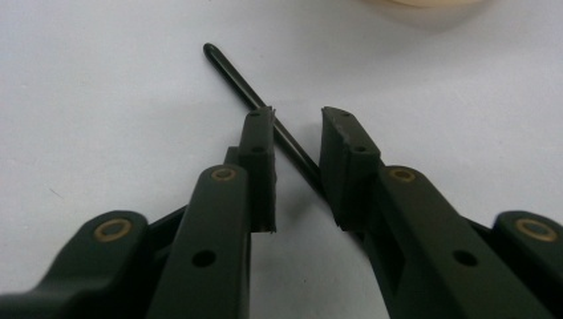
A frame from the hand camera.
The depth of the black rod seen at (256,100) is 11 centimetres.
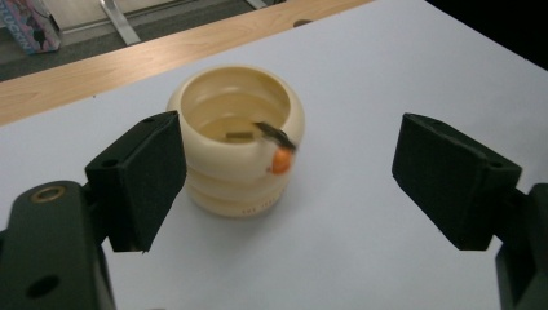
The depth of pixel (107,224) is 7 centimetres.
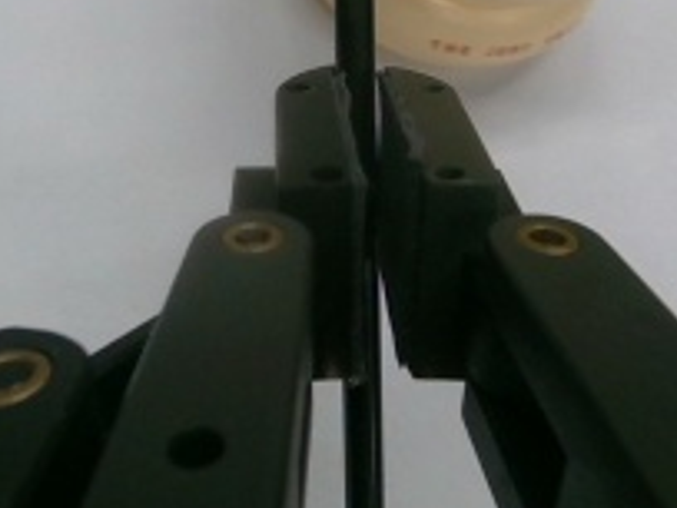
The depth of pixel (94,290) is 19 centimetres.
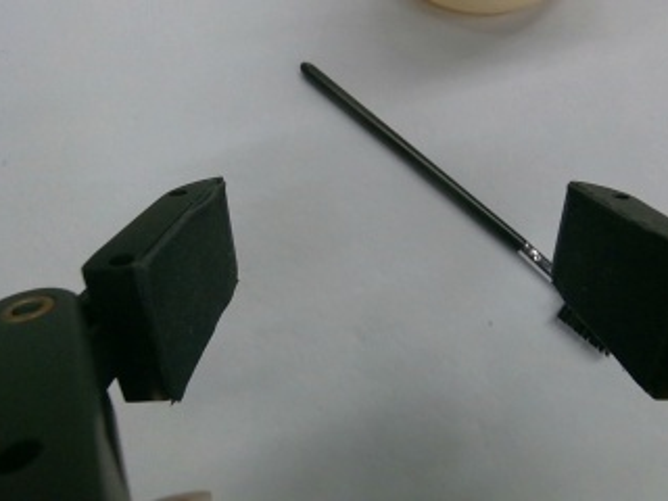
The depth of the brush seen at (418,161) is 18 centimetres.
